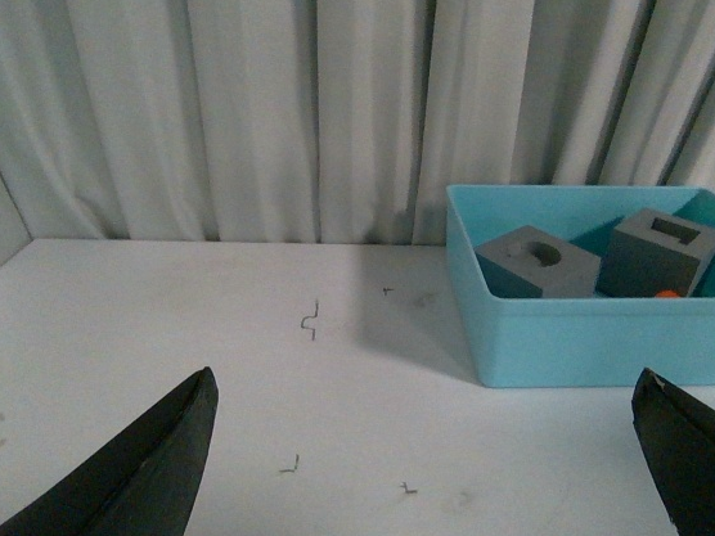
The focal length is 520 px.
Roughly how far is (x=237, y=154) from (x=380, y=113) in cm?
17.2

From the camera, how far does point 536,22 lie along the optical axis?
0.53 meters

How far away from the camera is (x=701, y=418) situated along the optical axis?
8.2 centimetres

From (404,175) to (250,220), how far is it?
20.3 cm

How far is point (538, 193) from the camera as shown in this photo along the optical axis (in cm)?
60.2

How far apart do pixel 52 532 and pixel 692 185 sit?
72.7 cm

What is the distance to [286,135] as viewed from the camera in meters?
0.59

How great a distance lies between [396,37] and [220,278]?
13.08 inches

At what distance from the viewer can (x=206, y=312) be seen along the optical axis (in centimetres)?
55.6

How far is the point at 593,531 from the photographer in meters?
0.35

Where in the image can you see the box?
(601, 338)

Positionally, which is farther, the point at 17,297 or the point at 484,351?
the point at 17,297

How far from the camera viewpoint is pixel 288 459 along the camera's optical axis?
0.40 m

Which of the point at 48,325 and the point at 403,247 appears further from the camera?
the point at 403,247

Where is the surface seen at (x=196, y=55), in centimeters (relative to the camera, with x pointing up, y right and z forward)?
(22.2, -16.9, 53.8)

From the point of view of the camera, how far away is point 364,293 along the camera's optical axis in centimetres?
58.6

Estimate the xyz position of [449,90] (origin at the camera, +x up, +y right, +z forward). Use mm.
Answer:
(191, 99, 549)

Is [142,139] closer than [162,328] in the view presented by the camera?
No
